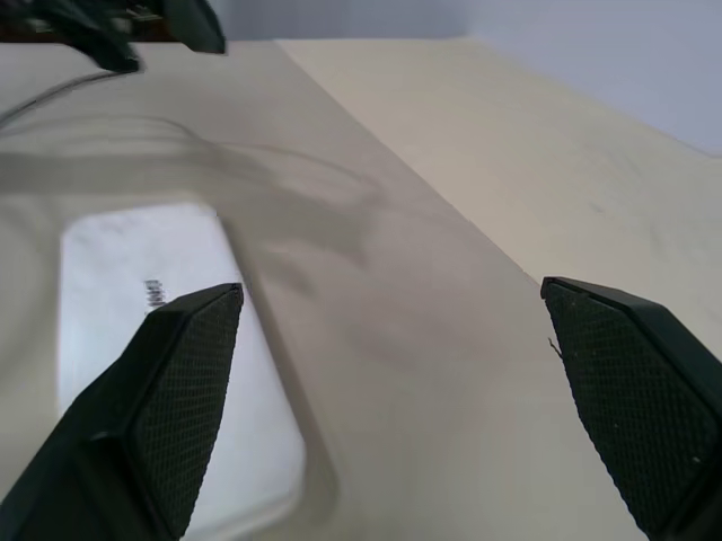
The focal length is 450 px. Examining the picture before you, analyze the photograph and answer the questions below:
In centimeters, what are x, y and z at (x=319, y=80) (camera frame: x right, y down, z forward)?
(-4.5, -25.4, 59.3)

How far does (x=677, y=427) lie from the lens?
62 millimetres

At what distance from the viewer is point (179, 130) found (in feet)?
1.404

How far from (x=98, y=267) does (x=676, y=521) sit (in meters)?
0.275

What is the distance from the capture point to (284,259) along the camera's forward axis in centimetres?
30.0

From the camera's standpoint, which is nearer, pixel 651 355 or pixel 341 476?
pixel 651 355

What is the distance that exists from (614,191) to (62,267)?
490 millimetres

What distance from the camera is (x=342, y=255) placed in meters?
0.314

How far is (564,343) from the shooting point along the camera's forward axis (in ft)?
0.308

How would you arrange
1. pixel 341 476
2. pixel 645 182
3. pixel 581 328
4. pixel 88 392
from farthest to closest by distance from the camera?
pixel 645 182
pixel 341 476
pixel 581 328
pixel 88 392

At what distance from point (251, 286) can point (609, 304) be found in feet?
0.747

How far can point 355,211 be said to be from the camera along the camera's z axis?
0.364 metres

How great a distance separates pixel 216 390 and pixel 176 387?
0.018 metres

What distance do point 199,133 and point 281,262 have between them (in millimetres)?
207

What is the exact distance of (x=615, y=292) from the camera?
83mm

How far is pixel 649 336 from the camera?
0.068 metres

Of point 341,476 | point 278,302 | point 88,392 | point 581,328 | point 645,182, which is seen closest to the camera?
point 88,392

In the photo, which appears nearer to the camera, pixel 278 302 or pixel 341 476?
pixel 341 476

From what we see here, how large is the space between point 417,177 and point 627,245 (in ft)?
0.629

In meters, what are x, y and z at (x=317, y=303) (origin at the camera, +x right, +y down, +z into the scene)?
(-0.022, 0.020, 0.273)

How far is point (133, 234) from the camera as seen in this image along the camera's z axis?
0.282 meters

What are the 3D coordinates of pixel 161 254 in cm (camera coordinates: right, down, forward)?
(-11.7, -1.0, 27.1)

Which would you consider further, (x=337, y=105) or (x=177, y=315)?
(x=337, y=105)
